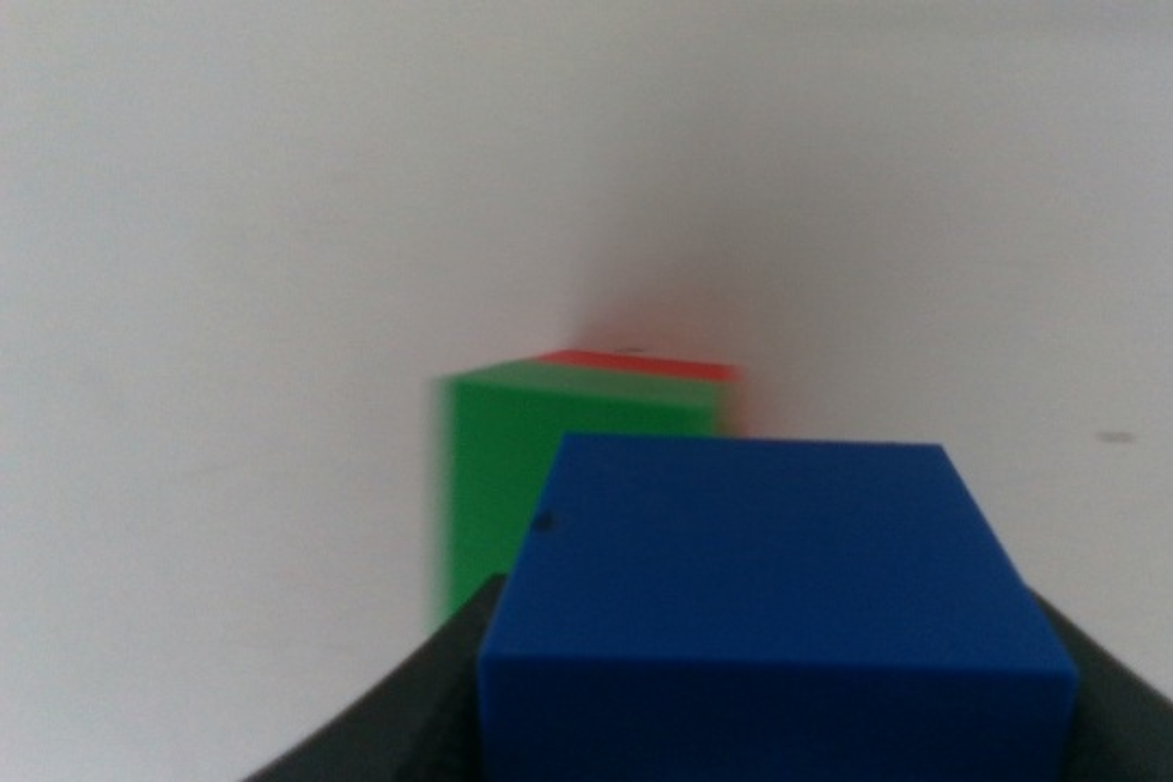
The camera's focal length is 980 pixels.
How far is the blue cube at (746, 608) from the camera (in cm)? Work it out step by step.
Real size ≈ 5.7 cm
Opposite edges: (496, 608), (1037, 608)
Apparent size = 1037 - 496 = 541 px
Depth = focal length × real size / apparent size = 980 × 5.7 / 541 = 10.3 cm
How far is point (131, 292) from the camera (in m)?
0.293
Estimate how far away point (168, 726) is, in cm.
30.3
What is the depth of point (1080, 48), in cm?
25.9
